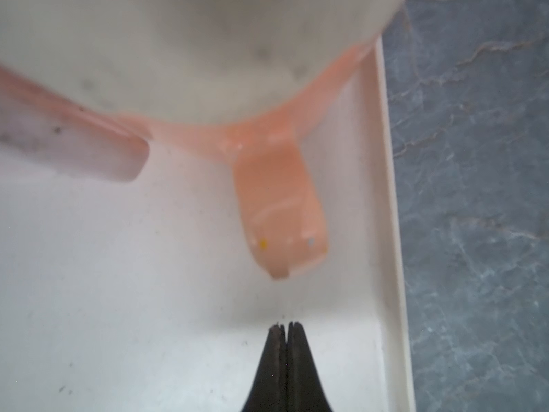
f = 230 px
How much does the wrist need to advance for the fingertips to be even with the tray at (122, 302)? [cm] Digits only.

1.1

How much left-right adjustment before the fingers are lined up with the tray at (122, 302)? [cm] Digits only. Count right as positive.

-7.0

